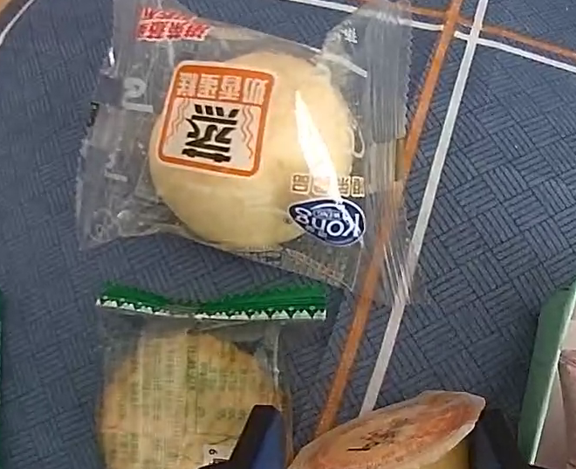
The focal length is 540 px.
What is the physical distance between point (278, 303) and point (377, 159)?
0.147 feet

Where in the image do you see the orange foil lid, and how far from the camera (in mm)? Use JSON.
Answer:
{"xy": [392, 437], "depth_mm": 103}

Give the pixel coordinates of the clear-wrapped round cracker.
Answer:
[182,408]

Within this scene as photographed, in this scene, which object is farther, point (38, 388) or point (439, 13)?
point (439, 13)

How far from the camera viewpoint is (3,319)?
0.534ft

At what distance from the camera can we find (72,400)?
0.15m

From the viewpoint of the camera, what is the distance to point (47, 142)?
186 mm

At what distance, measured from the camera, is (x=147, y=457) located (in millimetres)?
124

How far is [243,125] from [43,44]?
0.14 metres

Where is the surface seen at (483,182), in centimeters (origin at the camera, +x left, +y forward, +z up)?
(-5.9, 15.5, 1.7)

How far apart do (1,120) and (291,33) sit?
0.400 feet

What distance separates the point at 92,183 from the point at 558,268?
14.1 cm

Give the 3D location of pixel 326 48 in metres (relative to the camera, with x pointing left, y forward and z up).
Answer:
(-0.008, 0.127, 0.046)

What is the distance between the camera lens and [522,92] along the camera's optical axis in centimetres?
16.6

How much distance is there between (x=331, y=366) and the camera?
14.4 cm

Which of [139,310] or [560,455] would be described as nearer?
[560,455]

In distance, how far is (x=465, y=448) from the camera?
104mm

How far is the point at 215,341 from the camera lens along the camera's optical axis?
0.13 metres

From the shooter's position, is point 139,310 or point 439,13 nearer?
point 139,310
